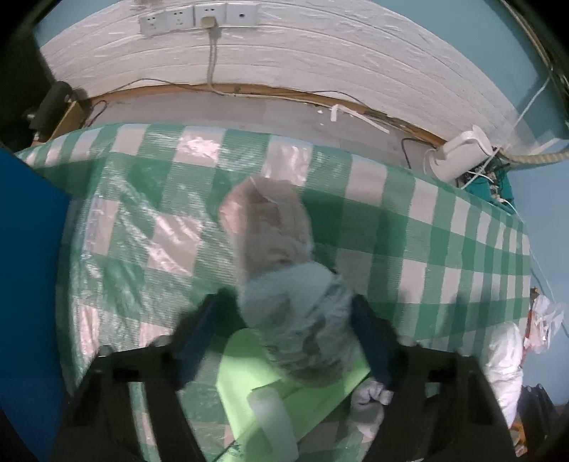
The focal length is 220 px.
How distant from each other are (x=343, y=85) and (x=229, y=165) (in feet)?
2.152

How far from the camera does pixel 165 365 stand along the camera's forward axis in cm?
6.1

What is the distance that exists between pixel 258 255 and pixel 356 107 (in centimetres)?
75.9

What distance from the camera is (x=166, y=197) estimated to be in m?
0.123

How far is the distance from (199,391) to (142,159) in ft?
0.521

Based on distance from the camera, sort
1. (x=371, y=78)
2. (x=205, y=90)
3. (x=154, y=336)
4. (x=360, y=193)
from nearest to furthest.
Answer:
(x=154, y=336) → (x=360, y=193) → (x=371, y=78) → (x=205, y=90)

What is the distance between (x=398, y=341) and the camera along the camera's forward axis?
2.83 inches

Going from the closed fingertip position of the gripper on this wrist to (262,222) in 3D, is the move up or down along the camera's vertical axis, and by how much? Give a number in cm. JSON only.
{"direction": "up", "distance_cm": 4.3}

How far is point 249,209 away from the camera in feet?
0.393

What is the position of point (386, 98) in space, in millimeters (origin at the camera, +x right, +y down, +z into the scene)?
(353, -479, 572)

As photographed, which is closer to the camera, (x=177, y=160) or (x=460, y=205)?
(x=177, y=160)

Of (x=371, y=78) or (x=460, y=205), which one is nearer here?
(x=460, y=205)

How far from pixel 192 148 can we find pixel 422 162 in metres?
0.854

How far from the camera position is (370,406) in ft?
0.371

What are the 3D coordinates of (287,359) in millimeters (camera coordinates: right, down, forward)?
(2, 60, 97)

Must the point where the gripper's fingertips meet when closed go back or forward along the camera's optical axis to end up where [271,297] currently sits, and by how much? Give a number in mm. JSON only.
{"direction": "back", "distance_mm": 31}

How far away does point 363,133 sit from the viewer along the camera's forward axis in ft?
2.133

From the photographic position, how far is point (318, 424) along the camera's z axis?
0.123 meters

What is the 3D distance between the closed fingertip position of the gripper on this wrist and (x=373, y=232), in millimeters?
81

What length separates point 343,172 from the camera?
144 mm

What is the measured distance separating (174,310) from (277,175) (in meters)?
0.108

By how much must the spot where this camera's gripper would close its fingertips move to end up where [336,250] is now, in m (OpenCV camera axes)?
(0.037, -0.027, 0.015)

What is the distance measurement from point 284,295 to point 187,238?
6.9cm

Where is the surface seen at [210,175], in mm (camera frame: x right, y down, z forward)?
(-46, -41, 130)

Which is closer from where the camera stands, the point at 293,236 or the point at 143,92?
the point at 293,236

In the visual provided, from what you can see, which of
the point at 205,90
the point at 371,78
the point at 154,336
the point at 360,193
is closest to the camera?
the point at 154,336

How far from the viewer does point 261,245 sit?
11.1 cm
